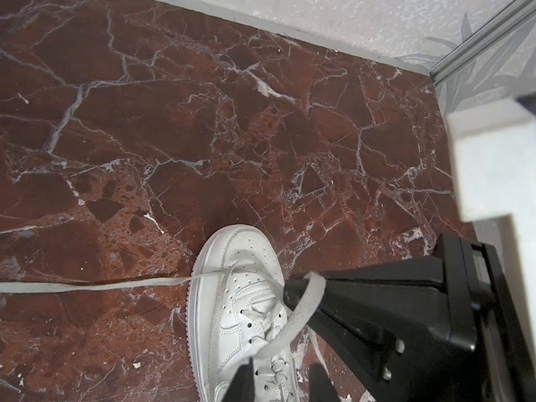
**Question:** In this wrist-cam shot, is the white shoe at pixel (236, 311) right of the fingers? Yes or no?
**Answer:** no

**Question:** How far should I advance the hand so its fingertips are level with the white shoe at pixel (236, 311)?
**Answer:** 14.5 centimeters

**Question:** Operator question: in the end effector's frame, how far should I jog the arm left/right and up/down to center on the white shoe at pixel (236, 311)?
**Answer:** left 4.0 centimeters; down 10.9 centimeters

